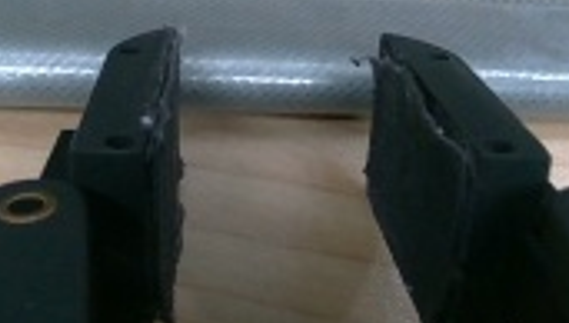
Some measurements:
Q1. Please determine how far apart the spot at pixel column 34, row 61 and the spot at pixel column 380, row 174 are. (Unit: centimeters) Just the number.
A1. 4.8

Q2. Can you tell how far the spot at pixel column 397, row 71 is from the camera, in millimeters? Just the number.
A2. 88

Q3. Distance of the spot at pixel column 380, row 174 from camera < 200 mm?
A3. Yes

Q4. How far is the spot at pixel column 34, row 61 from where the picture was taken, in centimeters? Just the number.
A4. 9.2

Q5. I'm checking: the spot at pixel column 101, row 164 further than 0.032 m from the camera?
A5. Yes

